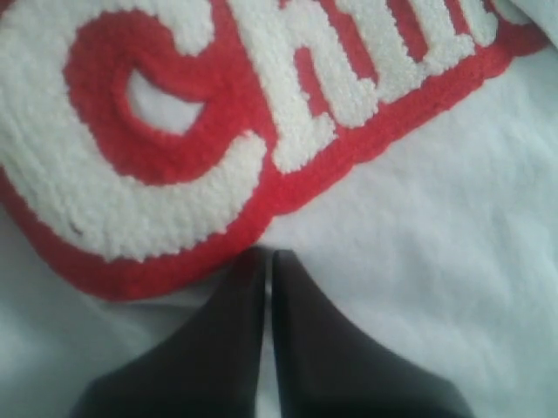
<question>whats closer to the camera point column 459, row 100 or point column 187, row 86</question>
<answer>point column 187, row 86</answer>
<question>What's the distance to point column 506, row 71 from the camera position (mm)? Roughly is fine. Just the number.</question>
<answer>184</answer>
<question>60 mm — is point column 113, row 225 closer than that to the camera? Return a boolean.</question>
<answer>false</answer>
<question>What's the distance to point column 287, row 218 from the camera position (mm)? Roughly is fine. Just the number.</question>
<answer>133</answer>
